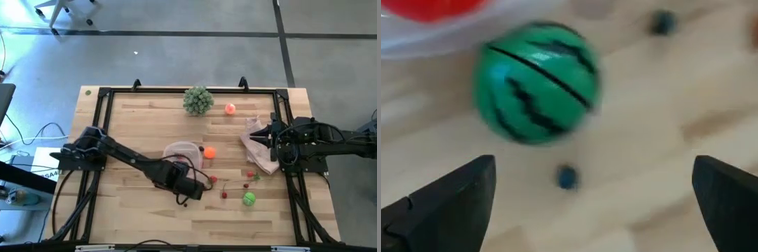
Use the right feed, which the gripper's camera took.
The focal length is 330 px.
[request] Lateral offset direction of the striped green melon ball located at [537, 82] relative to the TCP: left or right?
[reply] Left, no doubt.
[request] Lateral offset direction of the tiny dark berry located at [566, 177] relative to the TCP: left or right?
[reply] Left, no doubt.
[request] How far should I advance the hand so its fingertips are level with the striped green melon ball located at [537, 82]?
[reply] Looks like 5.6 cm.
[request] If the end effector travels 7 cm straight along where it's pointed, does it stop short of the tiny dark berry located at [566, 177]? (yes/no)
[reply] yes
